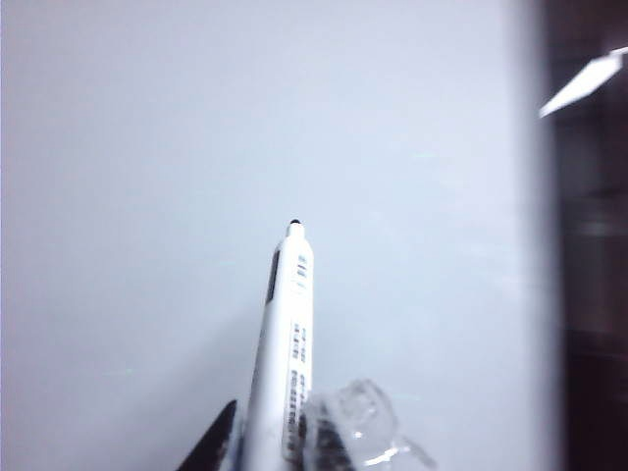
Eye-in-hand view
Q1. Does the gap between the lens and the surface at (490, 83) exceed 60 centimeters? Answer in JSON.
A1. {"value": false}

